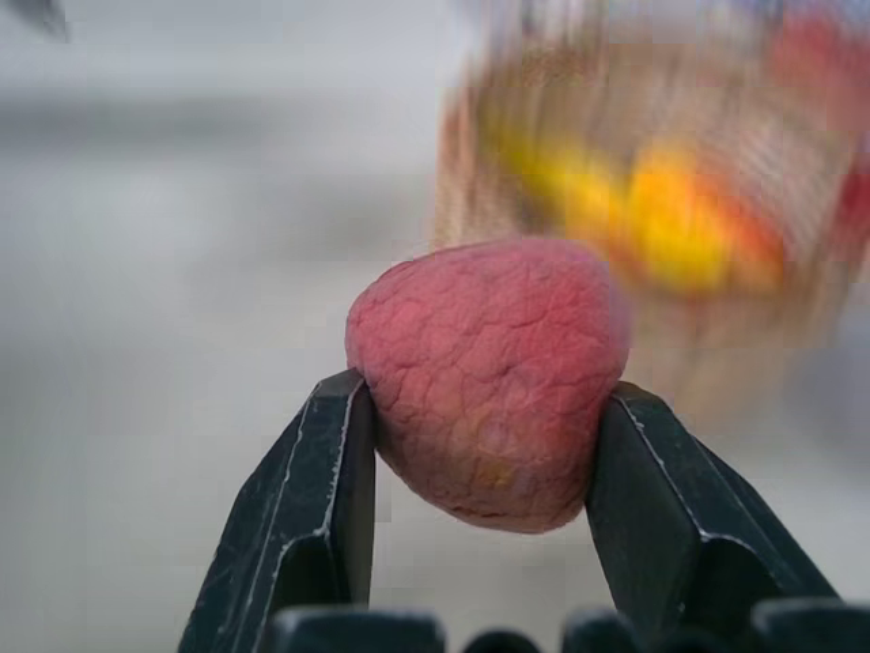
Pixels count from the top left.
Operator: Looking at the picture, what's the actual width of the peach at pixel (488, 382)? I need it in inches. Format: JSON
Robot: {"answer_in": 1.5}
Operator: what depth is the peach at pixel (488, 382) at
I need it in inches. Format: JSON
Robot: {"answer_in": 3.1}
